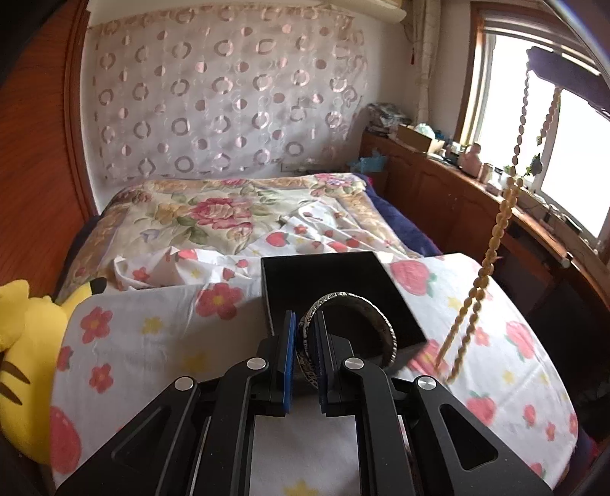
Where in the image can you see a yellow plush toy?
[23,343]

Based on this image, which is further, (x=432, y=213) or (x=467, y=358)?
(x=432, y=213)

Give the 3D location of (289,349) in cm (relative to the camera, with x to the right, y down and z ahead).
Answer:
(-0.6, 3.7, 9.2)

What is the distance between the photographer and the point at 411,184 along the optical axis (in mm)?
1550

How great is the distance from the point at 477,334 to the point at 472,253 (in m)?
1.202

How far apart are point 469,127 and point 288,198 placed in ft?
5.442

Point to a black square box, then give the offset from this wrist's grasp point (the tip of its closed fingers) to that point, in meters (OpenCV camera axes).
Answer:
[324,275], offset (0.022, -0.018, 0.124)

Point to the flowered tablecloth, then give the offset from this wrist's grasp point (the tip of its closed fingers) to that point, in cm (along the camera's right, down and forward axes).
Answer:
[153,343], offset (-15.8, 5.3, 6.6)

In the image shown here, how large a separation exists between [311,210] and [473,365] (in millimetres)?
894

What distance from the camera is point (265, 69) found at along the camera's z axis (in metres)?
1.335

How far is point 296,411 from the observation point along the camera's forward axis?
172 mm

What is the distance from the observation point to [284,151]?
185.1 cm

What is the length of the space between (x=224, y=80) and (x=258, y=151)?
0.690 m

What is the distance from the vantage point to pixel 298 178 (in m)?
1.251

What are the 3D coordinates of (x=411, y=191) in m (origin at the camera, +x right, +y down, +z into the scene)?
(0.796, -0.504, 1.564)

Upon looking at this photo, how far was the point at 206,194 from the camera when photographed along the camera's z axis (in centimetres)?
103.4

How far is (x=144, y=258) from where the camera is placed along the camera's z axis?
0.568m

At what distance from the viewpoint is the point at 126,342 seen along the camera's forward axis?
0.189m

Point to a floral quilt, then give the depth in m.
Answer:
(214, 214), 0.904 m

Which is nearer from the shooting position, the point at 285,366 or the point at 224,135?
the point at 285,366

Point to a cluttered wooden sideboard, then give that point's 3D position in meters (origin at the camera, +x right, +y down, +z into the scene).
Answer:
[458,179], at (0.949, -0.493, 1.167)

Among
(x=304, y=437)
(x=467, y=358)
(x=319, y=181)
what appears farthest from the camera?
(x=319, y=181)

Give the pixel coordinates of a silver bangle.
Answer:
(376, 309)
